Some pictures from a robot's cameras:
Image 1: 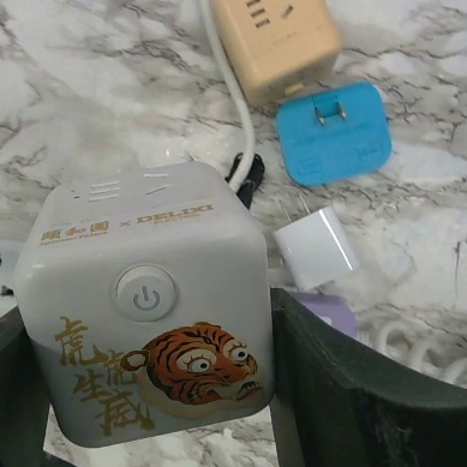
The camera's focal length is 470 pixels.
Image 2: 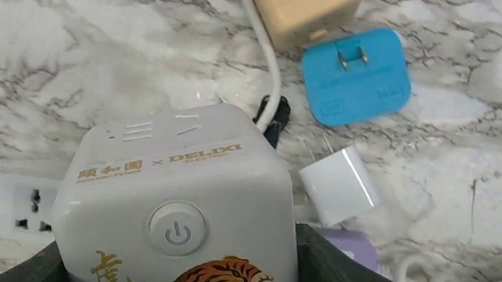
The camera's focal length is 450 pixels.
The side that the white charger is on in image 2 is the left.
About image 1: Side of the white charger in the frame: left.
